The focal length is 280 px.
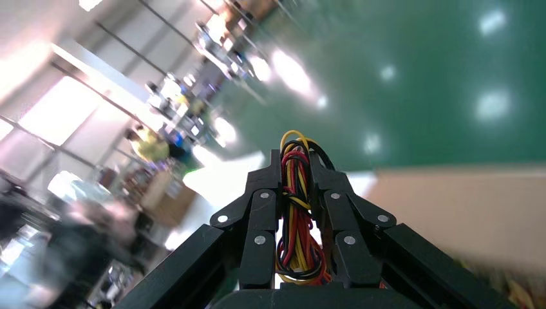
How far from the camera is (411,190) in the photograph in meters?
0.428

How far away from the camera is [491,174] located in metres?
0.361

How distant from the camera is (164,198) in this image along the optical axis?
1.678 meters

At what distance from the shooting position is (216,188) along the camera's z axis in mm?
1684

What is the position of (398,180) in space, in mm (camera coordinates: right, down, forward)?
(204, 39, 463)

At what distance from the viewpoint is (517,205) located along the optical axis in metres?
0.316

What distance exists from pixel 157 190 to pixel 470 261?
1.627 meters

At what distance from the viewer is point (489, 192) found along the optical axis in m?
0.346

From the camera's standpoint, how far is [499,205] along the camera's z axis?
328 millimetres

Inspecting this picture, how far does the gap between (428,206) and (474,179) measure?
68 mm

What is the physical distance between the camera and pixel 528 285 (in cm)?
25.3

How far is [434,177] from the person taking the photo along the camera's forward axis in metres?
0.419

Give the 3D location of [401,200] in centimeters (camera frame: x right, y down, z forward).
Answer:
(19.2, 6.6, 42.5)

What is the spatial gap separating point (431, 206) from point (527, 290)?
143 mm

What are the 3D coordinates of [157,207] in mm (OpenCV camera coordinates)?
(-693, 297, 1645)

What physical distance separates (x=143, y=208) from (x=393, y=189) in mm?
1516

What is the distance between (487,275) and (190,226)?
5.053 ft
